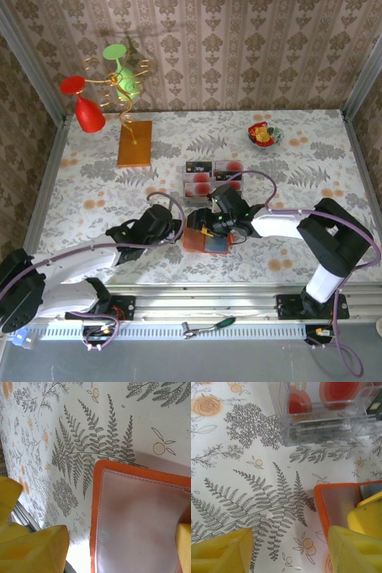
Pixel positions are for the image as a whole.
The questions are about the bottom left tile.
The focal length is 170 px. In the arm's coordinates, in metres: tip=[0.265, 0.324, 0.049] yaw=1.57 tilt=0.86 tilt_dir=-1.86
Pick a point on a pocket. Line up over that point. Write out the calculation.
Pocket: at (121, 551)
Where the gripper would land: (139, 523)
Offset right in the image: about -0.013 m
Offset up in the image: about -0.025 m
Image right, in the arm's axes = (cos(yaw), sin(yaw)) = (cos(1.57), sin(1.57)) = (0.001, 1.000)
Image up, in the arm's axes = (-sin(yaw), cos(yaw)) = (-1.000, 0.001)
Move = offset right * image right + offset up * image up = -0.013 * (0.001, 1.000) + (-0.025) * (-1.000, 0.001) = (0.025, -0.013) m
Target = tip + move = (0.265, 0.324) + (0.025, -0.013) = (0.290, 0.311) m
Distance to move = sqrt(0.025^2 + (-0.013)^2) = 0.028 m
Lined up to begin with (within 0.02 m)? 0.028 >= 0.02, so no
